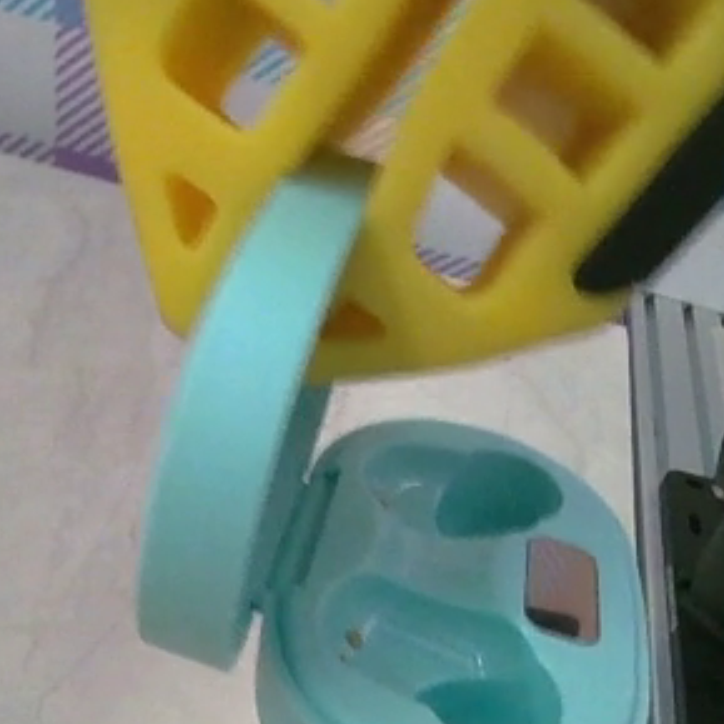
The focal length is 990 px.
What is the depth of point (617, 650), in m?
0.10
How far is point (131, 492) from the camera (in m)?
0.47
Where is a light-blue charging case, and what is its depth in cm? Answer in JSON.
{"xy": [362, 682], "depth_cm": 8.9}
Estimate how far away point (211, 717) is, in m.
0.39
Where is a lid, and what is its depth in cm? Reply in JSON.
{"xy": [246, 414], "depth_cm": 7.1}
